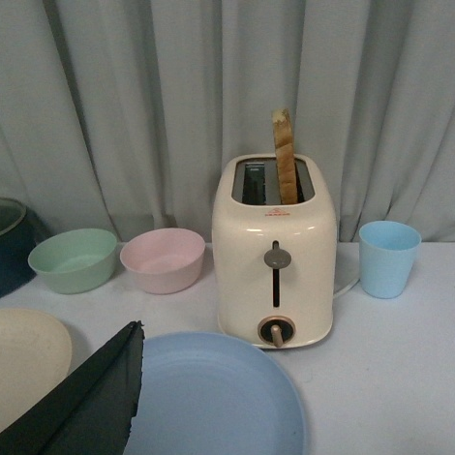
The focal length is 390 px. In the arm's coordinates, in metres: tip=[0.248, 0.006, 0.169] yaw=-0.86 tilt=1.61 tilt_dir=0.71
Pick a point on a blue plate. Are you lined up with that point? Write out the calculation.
Blue plate: at (206, 401)
Where the gripper would land, going straight down: below the image
Gap right in the image ~ -0.064 m
Gap up in the image ~ 0.180 m
Image right, in the arm's axes = (cos(yaw), sin(yaw)) = (cos(-0.86), sin(-0.86)) = (0.652, -0.758)
Image up, in the arm's axes = (-sin(yaw), cos(yaw)) = (0.758, 0.652)
Move = gap right * image right + gap up * image up = -0.064 * (0.652, -0.758) + 0.180 * (0.758, 0.652) = (0.095, 0.166) m
Target = tip + move = (0.248, 0.006) + (0.095, 0.166) = (0.343, 0.172) m
Length of the move = sqrt(0.095**2 + 0.166**2) = 0.191 m
Lined up (within 0.02 m)? 0.191 >= 0.02, so no
